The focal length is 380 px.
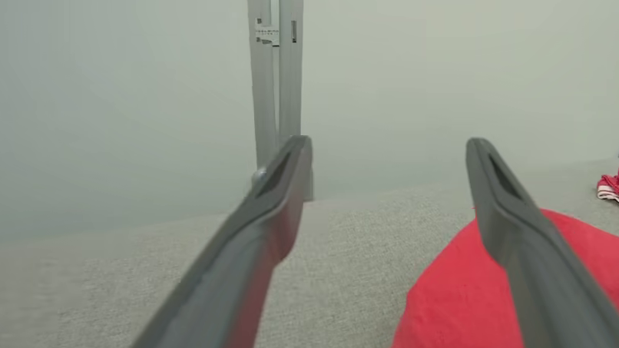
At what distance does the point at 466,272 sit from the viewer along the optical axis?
0.22 meters

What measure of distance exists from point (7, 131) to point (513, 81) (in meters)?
0.87

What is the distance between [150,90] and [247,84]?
5.46 inches

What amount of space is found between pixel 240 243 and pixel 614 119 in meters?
1.14

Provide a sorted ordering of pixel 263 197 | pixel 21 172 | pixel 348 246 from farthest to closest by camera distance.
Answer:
pixel 21 172, pixel 348 246, pixel 263 197

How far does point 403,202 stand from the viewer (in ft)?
1.31

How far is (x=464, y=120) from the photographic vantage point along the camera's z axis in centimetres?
74.3

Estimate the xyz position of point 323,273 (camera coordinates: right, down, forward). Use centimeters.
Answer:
(1.3, 7.9, 31.3)

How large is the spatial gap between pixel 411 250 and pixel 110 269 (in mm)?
243

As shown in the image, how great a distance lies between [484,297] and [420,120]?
1.826 feet

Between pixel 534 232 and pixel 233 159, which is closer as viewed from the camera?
pixel 534 232

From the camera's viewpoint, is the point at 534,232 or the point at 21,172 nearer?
the point at 534,232

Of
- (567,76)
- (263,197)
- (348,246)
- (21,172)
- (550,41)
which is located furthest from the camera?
(567,76)

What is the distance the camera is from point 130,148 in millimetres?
629

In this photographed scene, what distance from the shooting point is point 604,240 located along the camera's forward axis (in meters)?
0.21

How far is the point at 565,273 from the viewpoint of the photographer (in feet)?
0.20

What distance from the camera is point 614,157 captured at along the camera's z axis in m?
0.93

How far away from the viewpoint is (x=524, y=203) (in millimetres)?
76

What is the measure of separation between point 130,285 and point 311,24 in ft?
1.43

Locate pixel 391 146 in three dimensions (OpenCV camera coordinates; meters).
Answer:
(0.165, -0.055, 0.737)

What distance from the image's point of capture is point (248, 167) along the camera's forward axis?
0.69 meters

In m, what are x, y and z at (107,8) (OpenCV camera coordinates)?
(-0.265, -0.219, 0.518)
